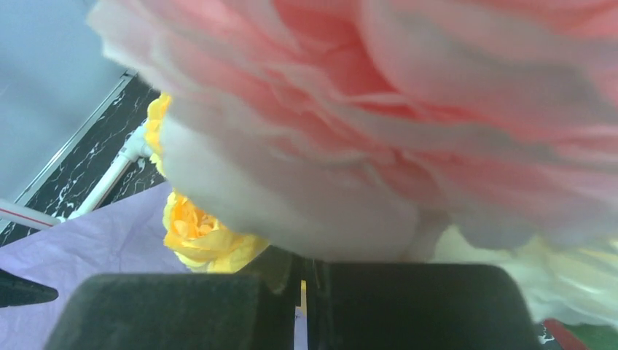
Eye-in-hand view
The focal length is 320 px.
In this photo, of the spot at pixel (110,234) and the spot at pixel (6,170), the more distant one is the spot at pixel (6,170).
Seen from the camera, the spot at pixel (78,222) lies at a depth of 20 inches.
distance from the spot at pixel (28,36) to the spot at pixel (78,222) is roughly 16 inches
Seen from the camera, of the spot at pixel (81,33) and the spot at pixel (122,241) the further one is the spot at pixel (81,33).
Looking through the camera, the spot at pixel (28,36) is about 24 inches away.
From the lens, the spot at pixel (262,259) is about 3 inches away.
A string stretched from the spot at pixel (110,234) to the spot at pixel (262,259) would measure 21 inches.
